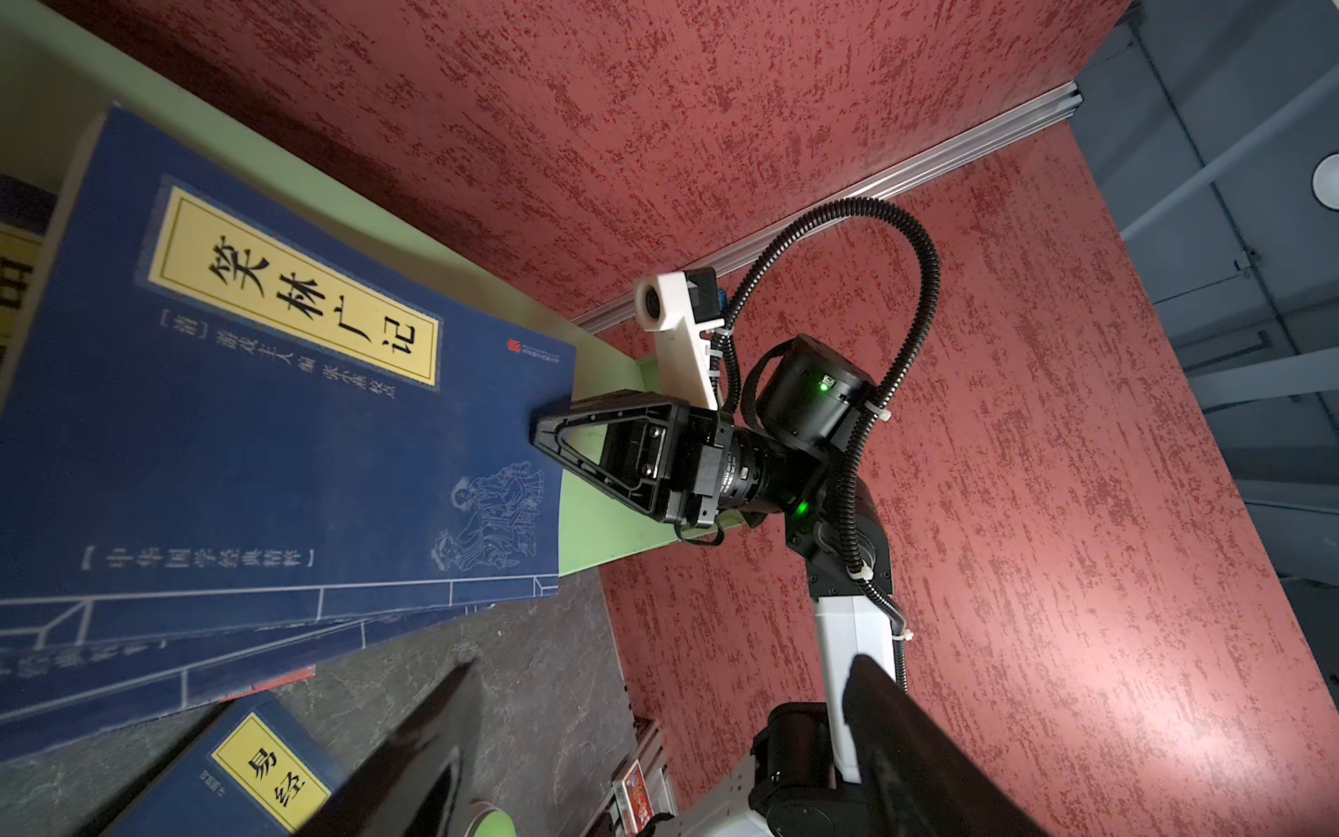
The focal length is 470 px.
Quick check: width of the yellow title label at (220, 263)?
Options: 13 mm | 28 mm
Answer:
28 mm
how far is it the yellow title label at (220, 263) to the blue book at (267, 455)
Options: 103 mm | 187 mm | 56 mm | 31 mm
Answer:
56 mm
Please report the distance between the lens and the blue book at (267, 455).
Options: 223 mm | 143 mm | 92 mm | 59 mm
Answer:
143 mm
